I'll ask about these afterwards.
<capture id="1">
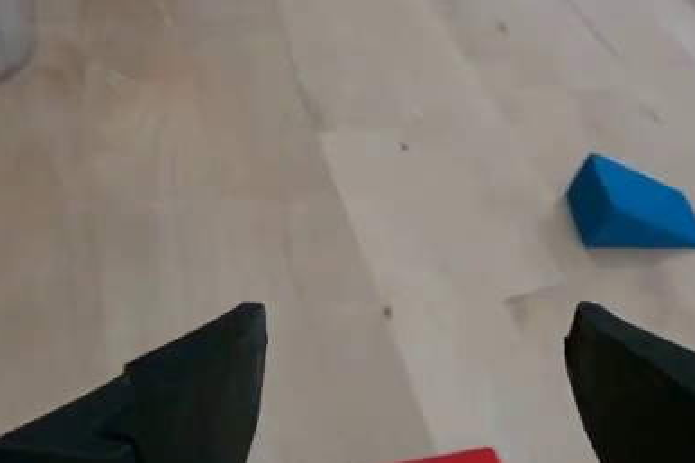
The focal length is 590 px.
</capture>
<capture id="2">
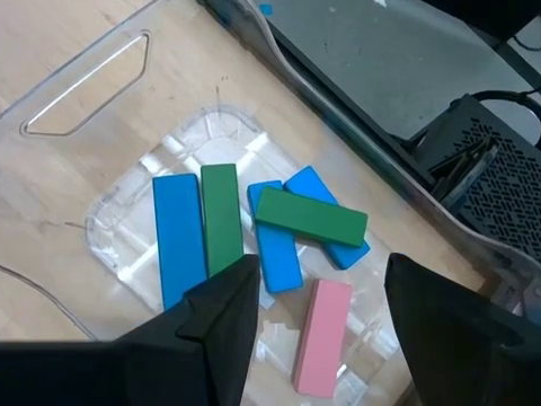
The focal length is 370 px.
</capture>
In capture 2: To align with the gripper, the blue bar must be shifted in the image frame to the right.
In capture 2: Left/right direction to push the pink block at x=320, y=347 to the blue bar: left.
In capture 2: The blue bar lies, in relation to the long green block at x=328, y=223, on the left side of it in the image.
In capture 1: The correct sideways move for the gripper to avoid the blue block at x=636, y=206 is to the left.
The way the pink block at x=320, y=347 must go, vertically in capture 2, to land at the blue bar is up.
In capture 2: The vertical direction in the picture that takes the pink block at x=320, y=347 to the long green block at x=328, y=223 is up.
